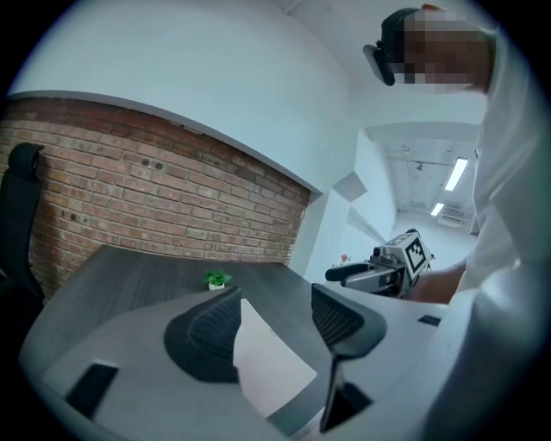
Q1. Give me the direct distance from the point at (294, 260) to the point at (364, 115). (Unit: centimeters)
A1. The distance is about 151.6 cm.

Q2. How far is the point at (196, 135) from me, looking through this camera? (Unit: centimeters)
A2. The depth is 54.7 cm.

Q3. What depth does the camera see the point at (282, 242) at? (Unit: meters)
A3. 1.036 m.

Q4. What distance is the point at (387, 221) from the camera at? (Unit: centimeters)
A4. About 289.6 cm from the camera.

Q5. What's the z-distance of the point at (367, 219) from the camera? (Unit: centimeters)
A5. Roughly 176.9 cm from the viewpoint.

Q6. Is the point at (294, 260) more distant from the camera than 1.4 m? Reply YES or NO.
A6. NO

